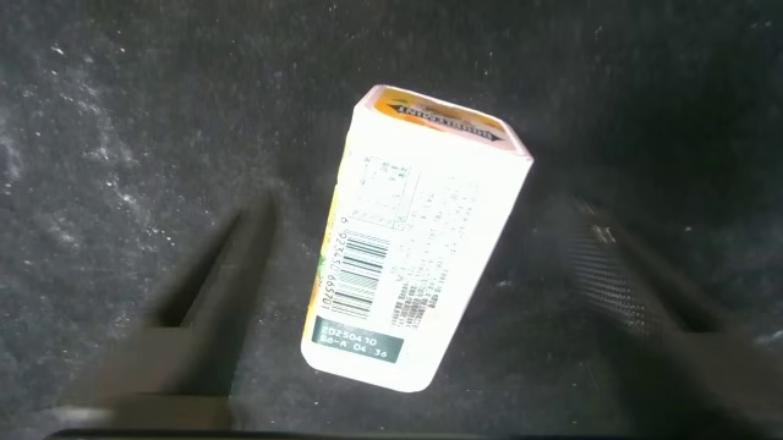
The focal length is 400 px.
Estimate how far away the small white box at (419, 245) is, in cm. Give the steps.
True size ~ 4.1 cm
Edges: (326, 220), (486, 263)
Size in the image = sqrt((486 - 326)**2 + (263 - 220)**2) = 166 px
Distance from the camera = focal length * true size / size in the image = 400 * 4.1 / 166 = 9.9 cm
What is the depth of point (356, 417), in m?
0.180
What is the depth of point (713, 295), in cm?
13.9
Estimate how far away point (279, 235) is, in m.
0.143
